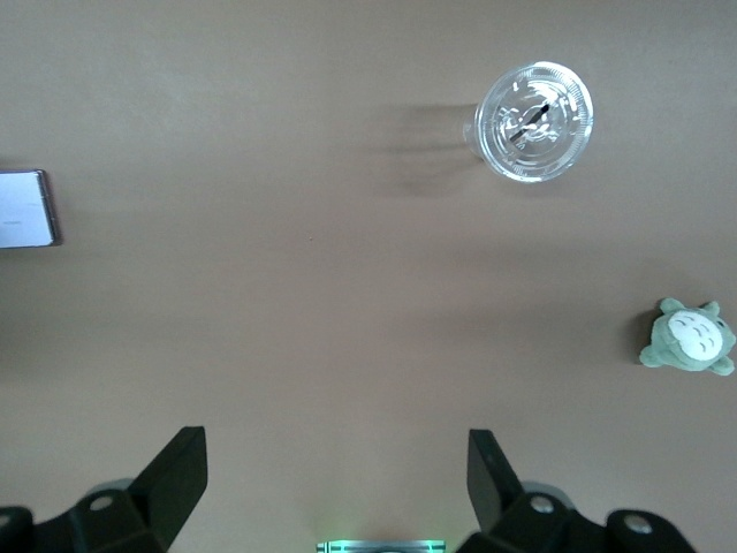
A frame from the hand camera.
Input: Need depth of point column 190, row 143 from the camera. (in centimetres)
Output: 50.6 cm
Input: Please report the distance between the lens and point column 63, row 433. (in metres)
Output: 0.607 m
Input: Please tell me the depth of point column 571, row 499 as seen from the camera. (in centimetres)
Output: 66.7 cm
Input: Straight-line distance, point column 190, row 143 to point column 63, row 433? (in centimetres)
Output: 43.8 cm
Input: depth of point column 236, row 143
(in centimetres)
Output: 50.8 cm
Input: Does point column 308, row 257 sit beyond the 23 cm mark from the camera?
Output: yes
